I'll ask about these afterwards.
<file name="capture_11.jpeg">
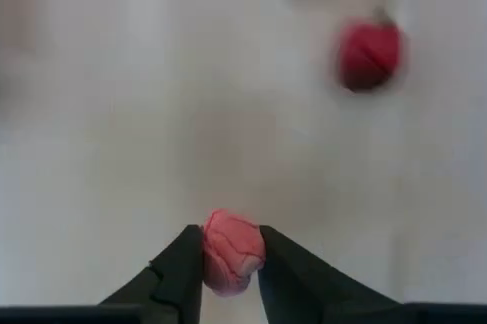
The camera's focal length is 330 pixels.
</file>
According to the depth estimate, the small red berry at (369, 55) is 9.7 centimetres from the camera.
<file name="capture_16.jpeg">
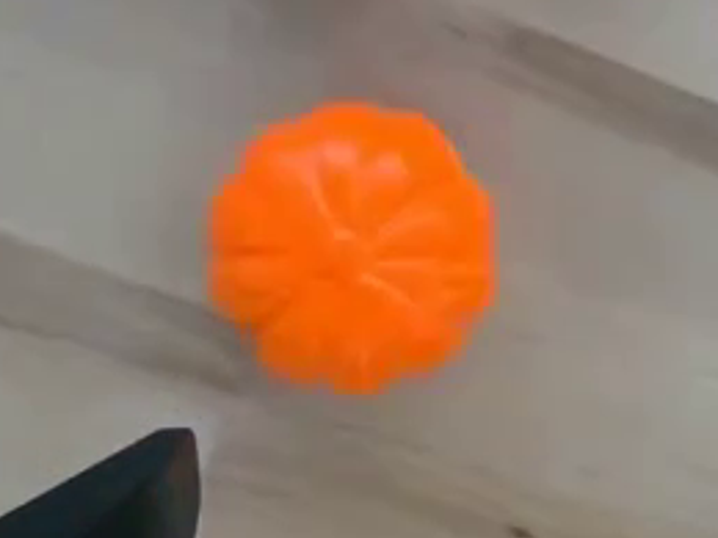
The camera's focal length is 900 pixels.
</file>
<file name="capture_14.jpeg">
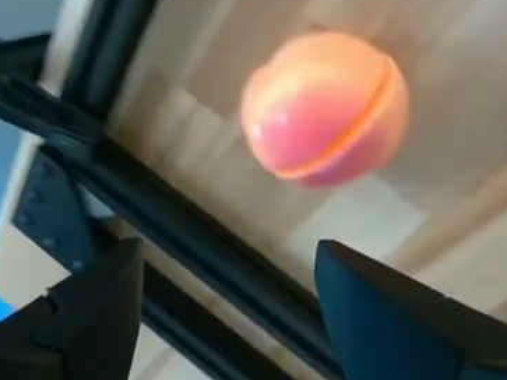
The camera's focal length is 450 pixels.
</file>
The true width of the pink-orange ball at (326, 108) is 6.0 centimetres.
